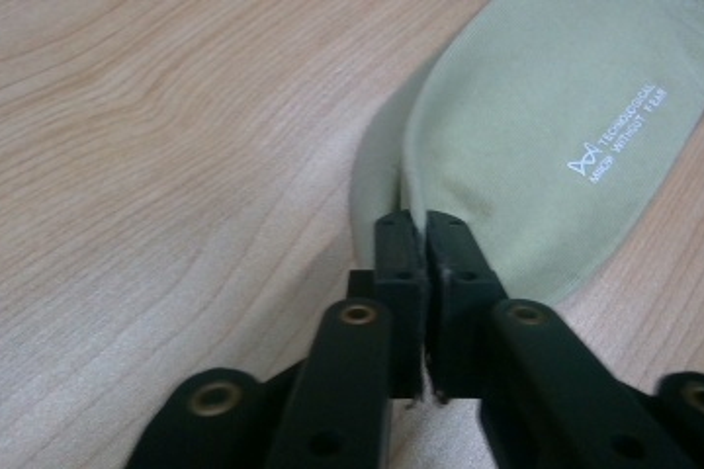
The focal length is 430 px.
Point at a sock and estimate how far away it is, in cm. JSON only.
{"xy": [538, 137], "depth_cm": 12.3}
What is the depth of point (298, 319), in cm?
11.0
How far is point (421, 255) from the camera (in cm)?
8.9
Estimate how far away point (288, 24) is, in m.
0.143
